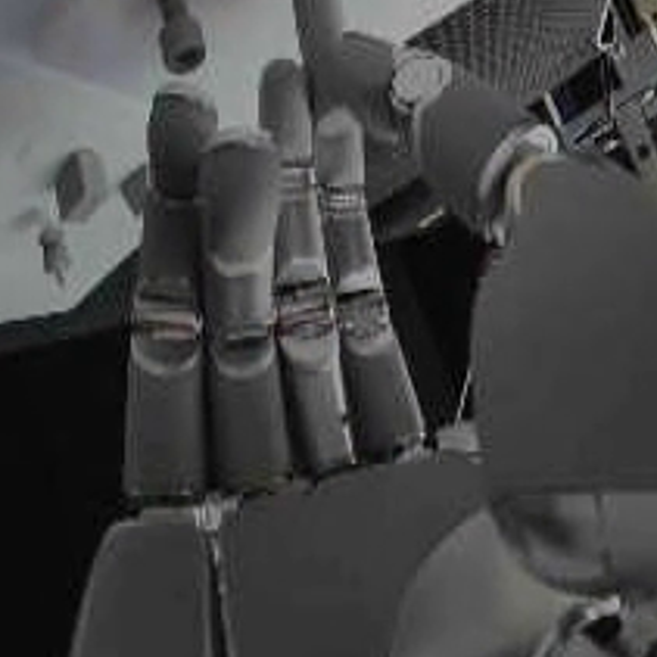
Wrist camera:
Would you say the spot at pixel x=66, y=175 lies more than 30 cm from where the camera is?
No.
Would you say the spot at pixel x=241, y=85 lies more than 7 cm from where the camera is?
Yes.
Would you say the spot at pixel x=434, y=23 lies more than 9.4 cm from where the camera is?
Yes.
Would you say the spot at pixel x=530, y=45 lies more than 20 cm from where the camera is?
Yes.
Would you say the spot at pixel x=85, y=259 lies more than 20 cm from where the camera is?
Yes.
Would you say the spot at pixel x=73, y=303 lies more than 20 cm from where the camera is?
Yes.
